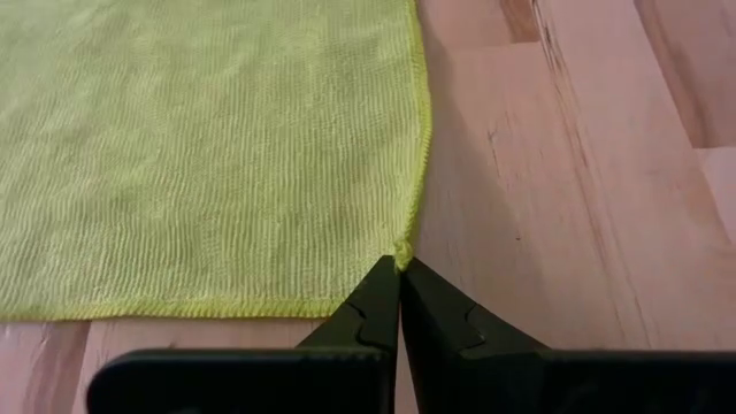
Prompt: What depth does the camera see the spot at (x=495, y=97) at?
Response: 0.154m.

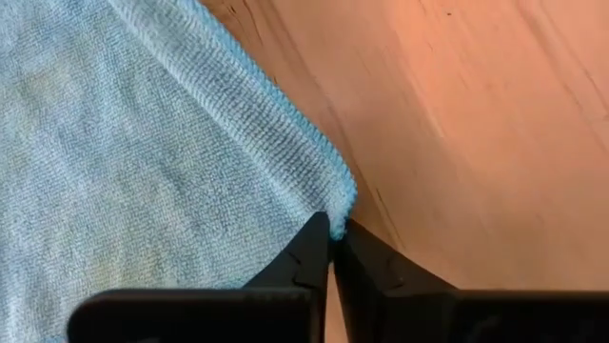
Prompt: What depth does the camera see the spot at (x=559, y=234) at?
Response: 0.109m.

